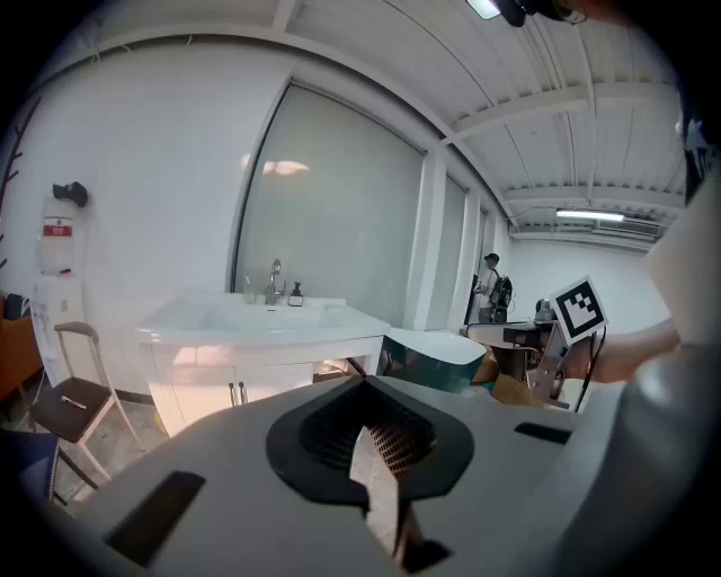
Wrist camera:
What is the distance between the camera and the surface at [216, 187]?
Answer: about 0.67 m
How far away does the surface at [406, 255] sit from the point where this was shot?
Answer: about 1.67 m
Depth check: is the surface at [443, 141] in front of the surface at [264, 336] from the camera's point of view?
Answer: no
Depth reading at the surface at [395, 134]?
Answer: about 1.41 m
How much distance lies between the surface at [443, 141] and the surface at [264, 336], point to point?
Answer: about 2.44 m
